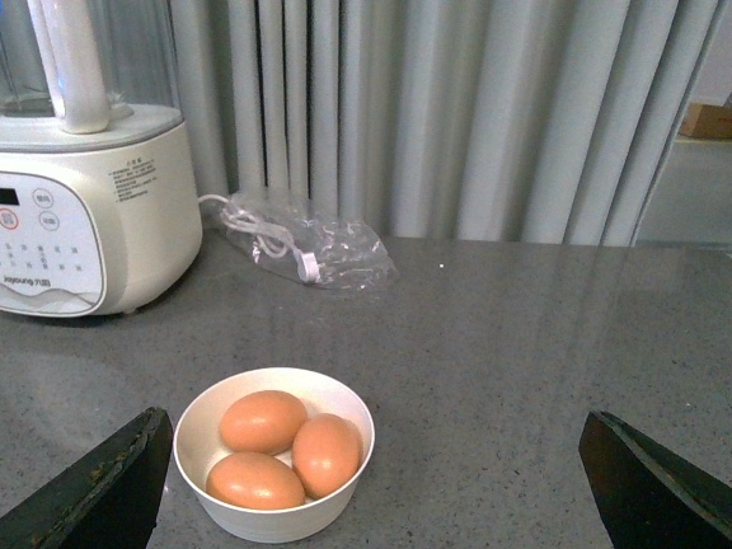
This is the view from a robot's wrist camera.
Does reaching the bowl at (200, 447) mean moving the hand left or right?
Left.
Along the approach direction, how far is the appliance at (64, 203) past the fingertips? [inches] A rough figure will do. Write numbers in words.
Thirteen inches.
left/right distance from the fingertips to the appliance
[inches] A rough figure will do. Write numbers in words.
Nine inches to the left.
Tell me the distance from the camera to the bowl. [inches] A rough figure will do. Write numbers in words.
Thirteen inches.
Up or down in my own frame, to aim at the bowl?
Down.
